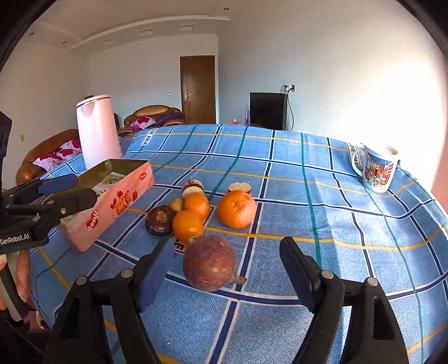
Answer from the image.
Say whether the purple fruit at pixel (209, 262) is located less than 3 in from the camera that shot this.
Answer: no
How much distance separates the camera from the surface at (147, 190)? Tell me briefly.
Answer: 11.5 in.
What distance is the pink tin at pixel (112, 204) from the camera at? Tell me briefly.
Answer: Somewhere near 8.4 in.
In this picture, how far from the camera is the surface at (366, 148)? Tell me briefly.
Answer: The depth is 10.6 in.
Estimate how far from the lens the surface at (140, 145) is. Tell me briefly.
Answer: Around 19.8 in.
